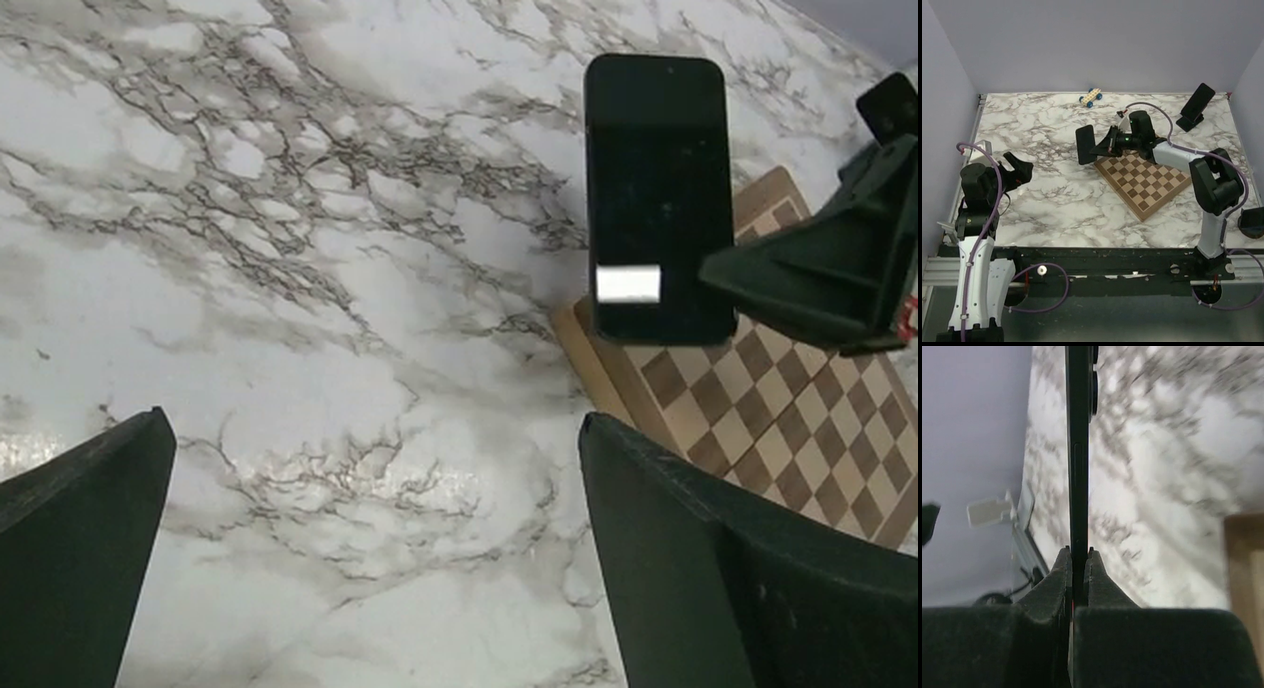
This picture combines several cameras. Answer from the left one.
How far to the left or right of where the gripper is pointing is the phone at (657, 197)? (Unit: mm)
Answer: right 128 millimeters
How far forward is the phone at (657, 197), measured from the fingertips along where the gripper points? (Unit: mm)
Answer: 199 millimeters
